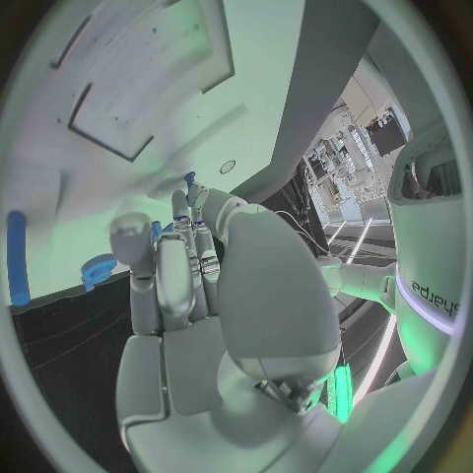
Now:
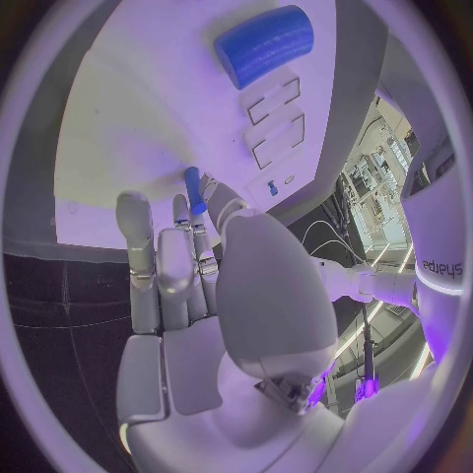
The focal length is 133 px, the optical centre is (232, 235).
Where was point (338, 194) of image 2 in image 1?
[298, 179]
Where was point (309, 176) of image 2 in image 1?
[263, 160]
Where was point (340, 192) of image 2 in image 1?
[300, 177]
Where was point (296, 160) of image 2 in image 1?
[235, 133]
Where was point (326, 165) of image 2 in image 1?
[288, 144]
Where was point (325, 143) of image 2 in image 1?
[289, 108]
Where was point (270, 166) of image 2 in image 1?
[177, 147]
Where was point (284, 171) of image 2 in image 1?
[214, 155]
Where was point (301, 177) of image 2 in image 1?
[249, 162]
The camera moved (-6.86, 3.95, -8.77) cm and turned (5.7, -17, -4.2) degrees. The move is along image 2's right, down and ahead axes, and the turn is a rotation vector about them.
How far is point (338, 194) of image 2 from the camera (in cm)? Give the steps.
In image 1: (298, 179)
Lens distortion: too large to triangulate
Depth ≈ 58.8 cm
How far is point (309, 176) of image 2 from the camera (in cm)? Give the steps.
In image 1: (263, 160)
Lens distortion: too large to triangulate
Depth ≈ 28.6 cm
